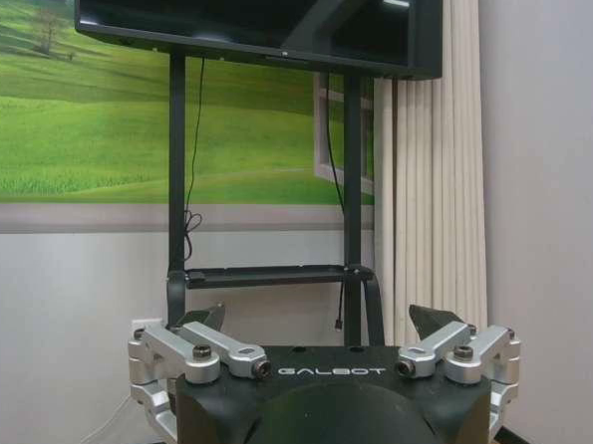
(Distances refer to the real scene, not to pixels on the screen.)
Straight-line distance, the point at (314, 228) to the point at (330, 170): 20 centimetres.
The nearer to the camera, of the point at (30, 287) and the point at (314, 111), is the point at (30, 287).
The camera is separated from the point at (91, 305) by 112 centimetres.
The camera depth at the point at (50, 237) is 109 centimetres.
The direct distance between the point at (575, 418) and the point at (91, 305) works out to 137 centimetres.
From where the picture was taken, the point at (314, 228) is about 129 centimetres away.
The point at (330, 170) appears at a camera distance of 130 centimetres.
